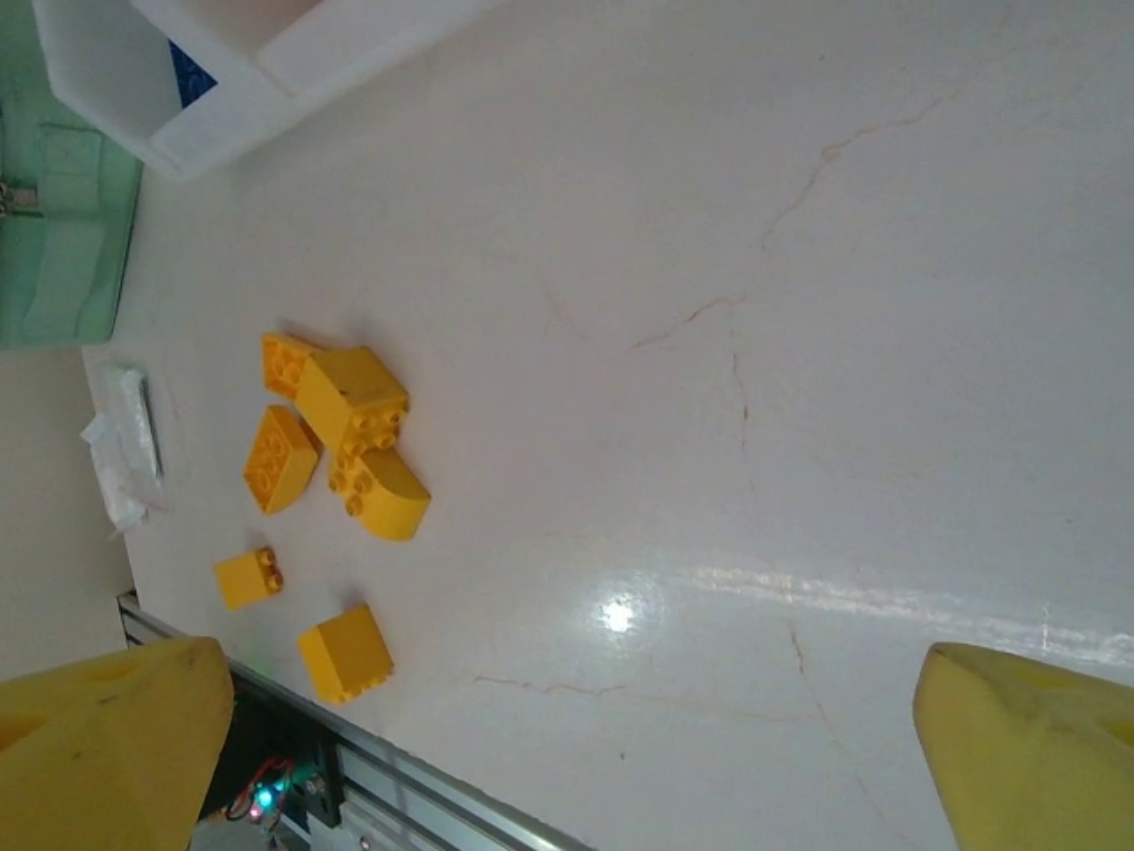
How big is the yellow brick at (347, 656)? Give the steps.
Physical size ≈ 4.1 cm
Endpoints: (311, 672), (384, 640)
Size in pixels = √((384 - 311)² + (672 - 640)²) = 80 px
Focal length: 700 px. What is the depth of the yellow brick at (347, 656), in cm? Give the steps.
Distance = focal length × physical size / size in pixels = 700 × 4.1 / 80 = 35.9 cm
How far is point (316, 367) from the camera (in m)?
0.31
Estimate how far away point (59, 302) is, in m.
0.51
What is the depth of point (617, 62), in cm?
21.8
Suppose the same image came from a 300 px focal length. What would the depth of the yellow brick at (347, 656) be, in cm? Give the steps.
Distance = focal length × physical size / size in pixels = 300 × 4.1 / 80 = 15.4 cm
